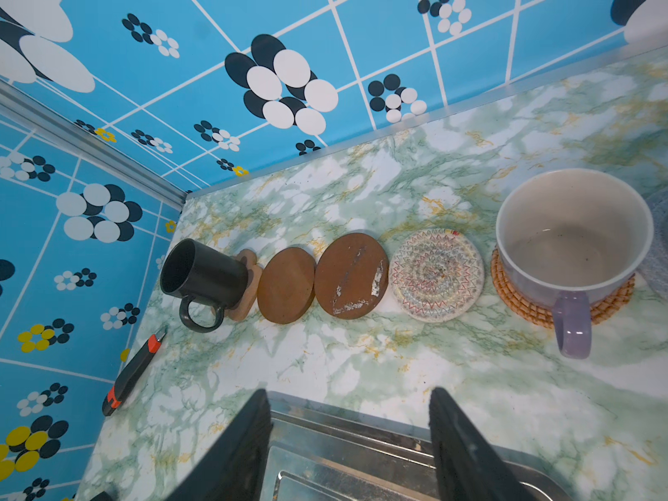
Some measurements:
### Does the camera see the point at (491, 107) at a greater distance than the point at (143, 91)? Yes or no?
no

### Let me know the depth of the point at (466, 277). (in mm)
~288 mm

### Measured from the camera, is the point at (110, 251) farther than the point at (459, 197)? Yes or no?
yes

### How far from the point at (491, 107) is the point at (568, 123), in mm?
~91 mm

